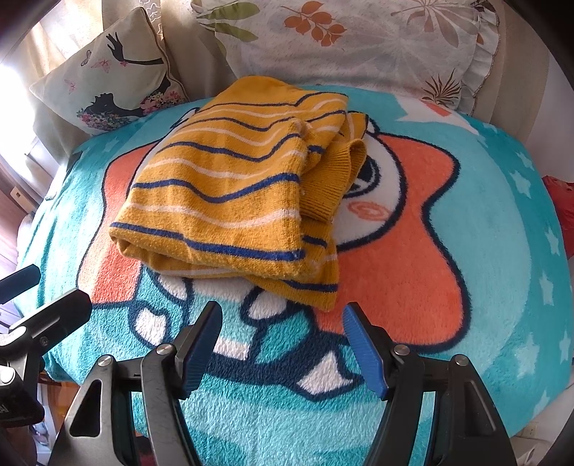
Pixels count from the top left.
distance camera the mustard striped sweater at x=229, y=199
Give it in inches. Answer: About 5.9 in.
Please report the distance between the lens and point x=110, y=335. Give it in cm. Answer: Around 15.4 cm.
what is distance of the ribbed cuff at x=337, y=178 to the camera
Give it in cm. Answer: Around 15.0 cm.
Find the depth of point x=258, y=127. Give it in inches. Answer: Depth: 7.4 in.
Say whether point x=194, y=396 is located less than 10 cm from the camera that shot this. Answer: Nope
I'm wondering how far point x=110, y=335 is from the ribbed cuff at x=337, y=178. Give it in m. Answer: Somewhere around 0.255 m.
